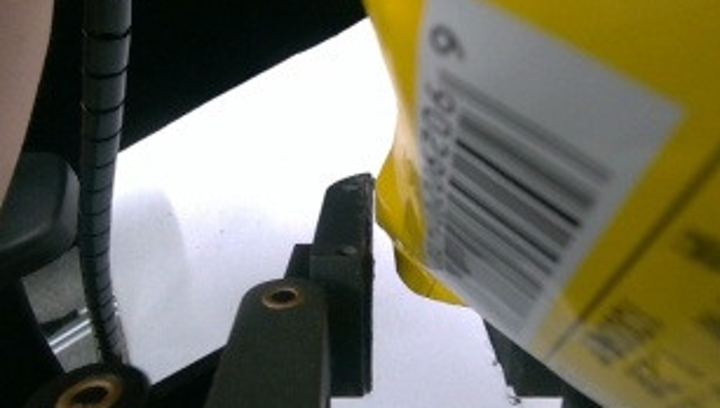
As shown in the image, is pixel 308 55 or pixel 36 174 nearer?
pixel 36 174

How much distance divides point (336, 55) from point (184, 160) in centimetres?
13.7

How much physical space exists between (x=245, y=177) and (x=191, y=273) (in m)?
0.071

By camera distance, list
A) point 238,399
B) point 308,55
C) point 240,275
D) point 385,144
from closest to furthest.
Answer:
point 238,399 < point 240,275 < point 385,144 < point 308,55

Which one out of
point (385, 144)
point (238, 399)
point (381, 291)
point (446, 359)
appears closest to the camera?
point (238, 399)

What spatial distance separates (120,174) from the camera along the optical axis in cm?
36.8

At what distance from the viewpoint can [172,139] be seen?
1.242 ft

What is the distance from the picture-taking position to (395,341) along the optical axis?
21.8cm

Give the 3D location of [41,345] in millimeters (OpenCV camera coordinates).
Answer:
(-205, 91, 337)

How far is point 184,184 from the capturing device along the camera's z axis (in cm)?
33.8

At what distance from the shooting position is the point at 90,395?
0.066 meters

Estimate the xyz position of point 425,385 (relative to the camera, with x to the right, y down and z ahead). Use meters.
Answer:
(0.026, 0.072, 0.201)

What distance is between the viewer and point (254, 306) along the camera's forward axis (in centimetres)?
7.7

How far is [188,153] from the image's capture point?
36.0 cm

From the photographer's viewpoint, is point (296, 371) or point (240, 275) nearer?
point (296, 371)

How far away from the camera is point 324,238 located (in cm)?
9.4

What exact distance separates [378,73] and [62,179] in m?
0.203

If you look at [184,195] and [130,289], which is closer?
[130,289]

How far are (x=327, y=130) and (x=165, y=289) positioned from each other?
135 millimetres

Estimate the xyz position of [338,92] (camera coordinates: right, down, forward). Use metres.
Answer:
(-0.014, -0.078, 0.354)

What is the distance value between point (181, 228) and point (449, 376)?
7.34 inches

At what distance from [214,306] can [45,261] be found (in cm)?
8.1

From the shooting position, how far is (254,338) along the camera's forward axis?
70 mm
